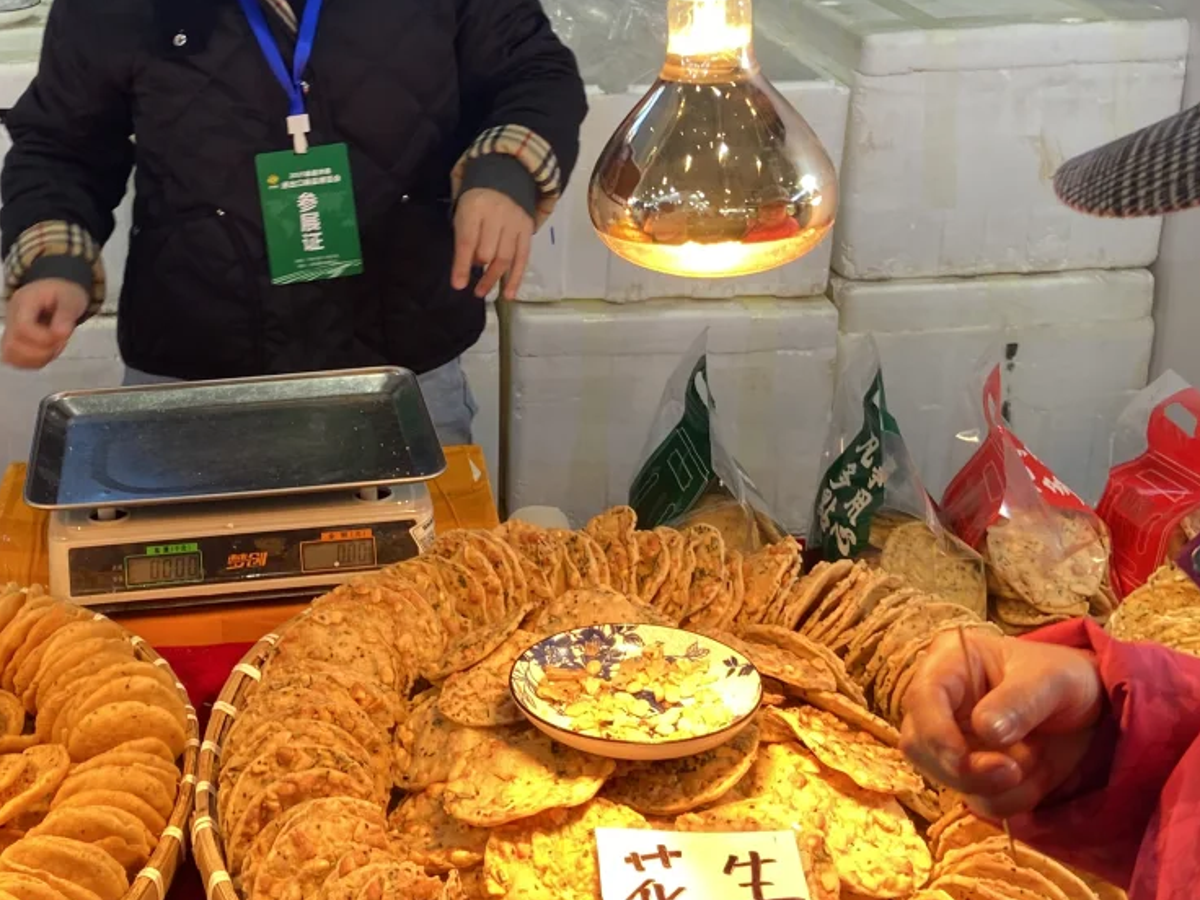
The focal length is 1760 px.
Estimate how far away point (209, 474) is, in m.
1.468
